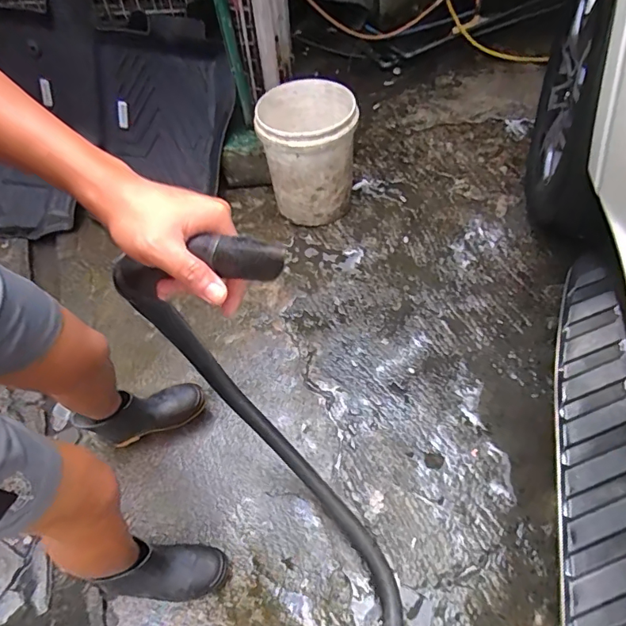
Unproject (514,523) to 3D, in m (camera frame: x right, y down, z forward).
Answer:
(0.447, 0.466, 1.046)

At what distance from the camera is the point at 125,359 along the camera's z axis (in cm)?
135.8

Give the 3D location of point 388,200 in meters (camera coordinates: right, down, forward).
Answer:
(0.268, -0.400, 1.672)

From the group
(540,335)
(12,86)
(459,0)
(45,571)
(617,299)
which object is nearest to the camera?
(12,86)

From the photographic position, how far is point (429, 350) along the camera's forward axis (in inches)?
51.40

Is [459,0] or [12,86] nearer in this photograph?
[12,86]

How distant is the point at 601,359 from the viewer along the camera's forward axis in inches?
34.68

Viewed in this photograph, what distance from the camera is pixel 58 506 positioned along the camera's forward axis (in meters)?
0.618

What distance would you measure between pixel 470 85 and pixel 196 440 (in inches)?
68.74

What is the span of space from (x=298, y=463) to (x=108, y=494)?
17.56 inches

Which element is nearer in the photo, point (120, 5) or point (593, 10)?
point (593, 10)

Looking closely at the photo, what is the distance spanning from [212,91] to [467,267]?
1.044 metres

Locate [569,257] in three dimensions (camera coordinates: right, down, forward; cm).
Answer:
(73.3, -15.7, 135.0)

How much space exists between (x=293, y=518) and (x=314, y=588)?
0.481 ft

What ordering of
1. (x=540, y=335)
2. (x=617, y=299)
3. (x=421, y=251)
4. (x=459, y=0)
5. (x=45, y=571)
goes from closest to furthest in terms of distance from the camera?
(x=617, y=299) < (x=45, y=571) < (x=540, y=335) < (x=421, y=251) < (x=459, y=0)

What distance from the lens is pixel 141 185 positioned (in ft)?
1.186

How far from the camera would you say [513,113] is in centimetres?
180.9

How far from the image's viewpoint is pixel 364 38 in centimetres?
212.0

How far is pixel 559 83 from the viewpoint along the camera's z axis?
1449mm

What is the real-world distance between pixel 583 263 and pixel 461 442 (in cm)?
49.4

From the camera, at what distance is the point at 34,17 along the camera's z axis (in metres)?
1.533

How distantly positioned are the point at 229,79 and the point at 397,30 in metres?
1.035

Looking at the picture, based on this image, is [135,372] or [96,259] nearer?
[135,372]
